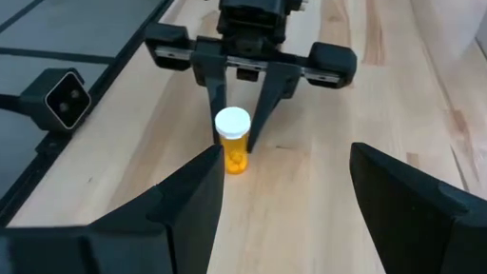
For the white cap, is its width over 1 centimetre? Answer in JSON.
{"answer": true}

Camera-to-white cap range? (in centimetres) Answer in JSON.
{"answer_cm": 21.8}

